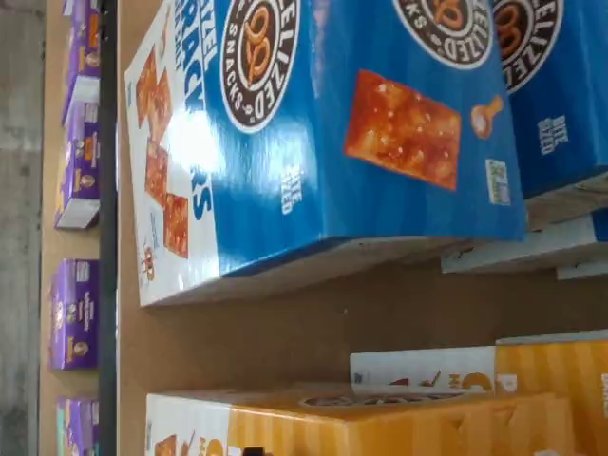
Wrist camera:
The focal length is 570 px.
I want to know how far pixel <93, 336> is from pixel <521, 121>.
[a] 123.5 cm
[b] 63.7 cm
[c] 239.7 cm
b
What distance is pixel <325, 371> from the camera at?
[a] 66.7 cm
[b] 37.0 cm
b
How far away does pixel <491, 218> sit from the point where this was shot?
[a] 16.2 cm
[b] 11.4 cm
a
